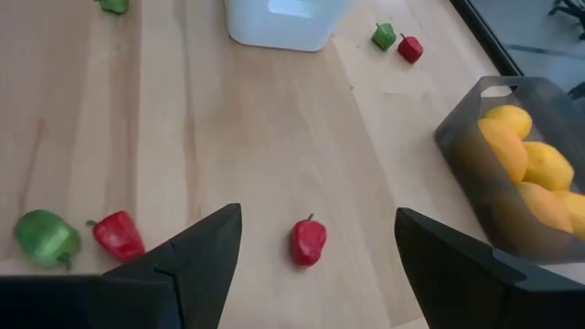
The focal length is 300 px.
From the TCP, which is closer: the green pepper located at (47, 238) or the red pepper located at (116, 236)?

the red pepper

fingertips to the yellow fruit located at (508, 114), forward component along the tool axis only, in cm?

25.1 centimetres

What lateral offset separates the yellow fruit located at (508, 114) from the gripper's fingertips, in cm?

24.4 centimetres right

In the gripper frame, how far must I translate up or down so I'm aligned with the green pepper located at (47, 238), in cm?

5.1 centimetres down

